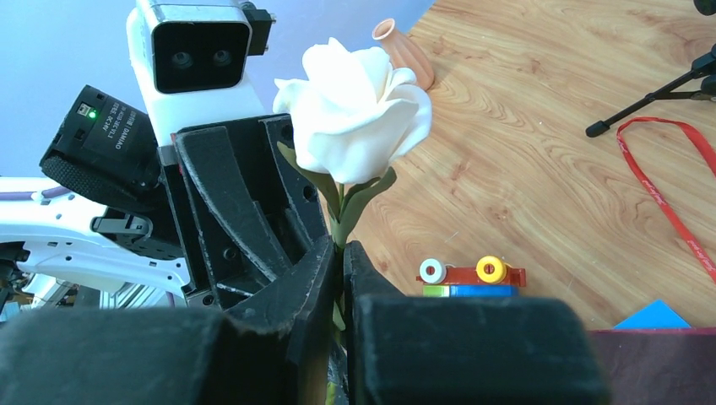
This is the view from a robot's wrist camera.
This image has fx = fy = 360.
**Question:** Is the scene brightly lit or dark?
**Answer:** Brightly lit

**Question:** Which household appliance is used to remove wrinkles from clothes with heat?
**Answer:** An iron

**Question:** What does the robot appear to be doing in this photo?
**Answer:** Holding a flower by its stem

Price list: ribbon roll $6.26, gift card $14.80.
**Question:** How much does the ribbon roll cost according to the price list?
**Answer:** $6.26

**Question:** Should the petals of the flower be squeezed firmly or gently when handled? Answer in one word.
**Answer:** Gently

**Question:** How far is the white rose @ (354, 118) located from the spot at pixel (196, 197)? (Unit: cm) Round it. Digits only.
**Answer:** 9

